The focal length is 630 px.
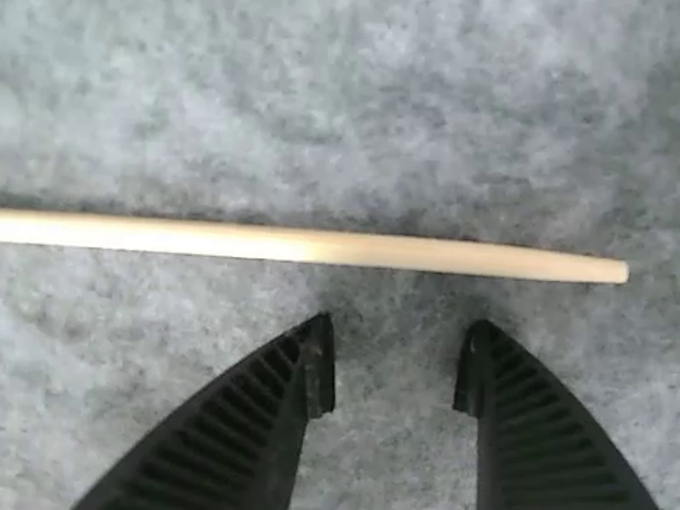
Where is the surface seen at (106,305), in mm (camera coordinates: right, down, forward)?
(-43, 9, 120)

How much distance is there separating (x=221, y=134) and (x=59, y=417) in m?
0.068

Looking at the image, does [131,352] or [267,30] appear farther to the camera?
[131,352]

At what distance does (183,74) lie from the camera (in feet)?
0.335

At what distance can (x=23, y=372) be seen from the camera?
0.127 m

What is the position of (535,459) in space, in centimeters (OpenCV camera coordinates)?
(2.8, 2.9, 9.1)

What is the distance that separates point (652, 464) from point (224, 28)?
11.8cm

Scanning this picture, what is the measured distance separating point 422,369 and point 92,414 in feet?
0.217

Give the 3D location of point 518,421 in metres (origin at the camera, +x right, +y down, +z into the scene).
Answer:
(0.027, 0.025, 0.098)

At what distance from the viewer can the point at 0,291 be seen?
120 millimetres

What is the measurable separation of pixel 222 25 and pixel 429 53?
0.108 ft

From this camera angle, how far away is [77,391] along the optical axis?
12.8 centimetres

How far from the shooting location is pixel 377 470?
0.133 metres

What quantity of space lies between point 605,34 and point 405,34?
3.2cm

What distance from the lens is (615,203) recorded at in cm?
10.9

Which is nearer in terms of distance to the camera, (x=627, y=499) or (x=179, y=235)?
(x=627, y=499)

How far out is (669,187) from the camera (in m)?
0.108

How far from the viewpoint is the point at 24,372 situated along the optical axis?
127 millimetres

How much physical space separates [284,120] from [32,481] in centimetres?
9.4

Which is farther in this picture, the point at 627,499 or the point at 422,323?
the point at 422,323

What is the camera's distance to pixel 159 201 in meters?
0.111
